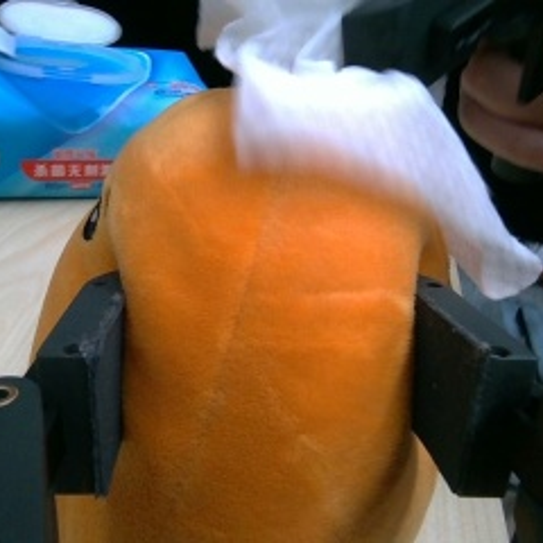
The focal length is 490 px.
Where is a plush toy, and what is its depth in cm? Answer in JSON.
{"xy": [268, 261], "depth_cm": 7.9}
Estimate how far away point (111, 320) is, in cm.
8.0
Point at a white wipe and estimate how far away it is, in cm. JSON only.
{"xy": [356, 118], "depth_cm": 8.3}
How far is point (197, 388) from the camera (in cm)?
7.8
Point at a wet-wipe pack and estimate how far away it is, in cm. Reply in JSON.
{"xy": [19, 107], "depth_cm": 27.2}
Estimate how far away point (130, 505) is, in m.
0.08
